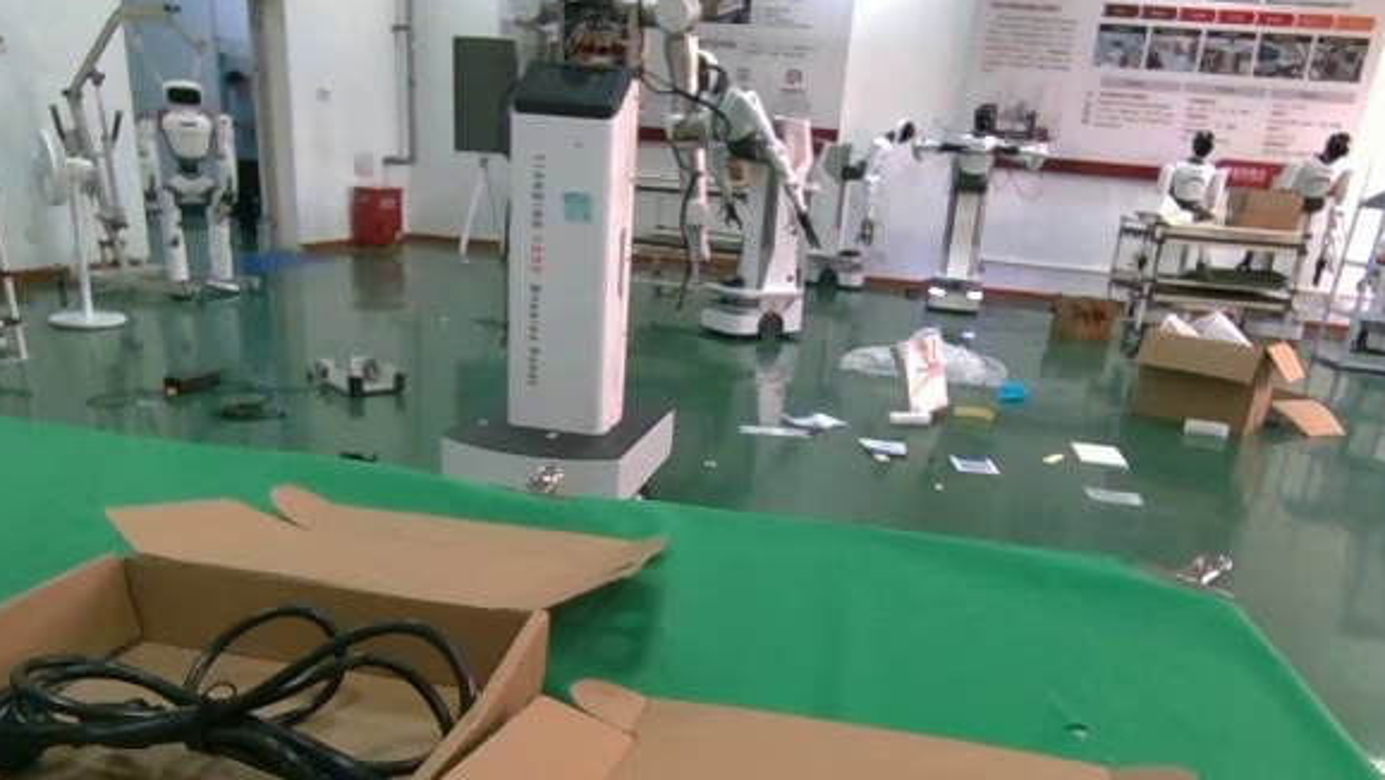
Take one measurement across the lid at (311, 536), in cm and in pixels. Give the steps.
True size ~ 30.6 cm
Edge pixels: (118, 509), (611, 579)
Size in the image = sqrt((611 - 118)**2 + (579 - 509)**2) = 498 px
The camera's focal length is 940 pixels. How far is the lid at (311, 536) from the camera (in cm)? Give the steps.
Distance from the camera = focal length * true size / size in the image = 940 * 30.6 / 498 = 57.8 cm
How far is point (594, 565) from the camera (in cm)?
59.1
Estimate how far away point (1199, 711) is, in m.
0.541
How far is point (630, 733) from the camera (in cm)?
46.3
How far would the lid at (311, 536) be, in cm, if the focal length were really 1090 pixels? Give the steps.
Distance from the camera = focal length * true size / size in the image = 1090 * 30.6 / 498 = 67.0 cm
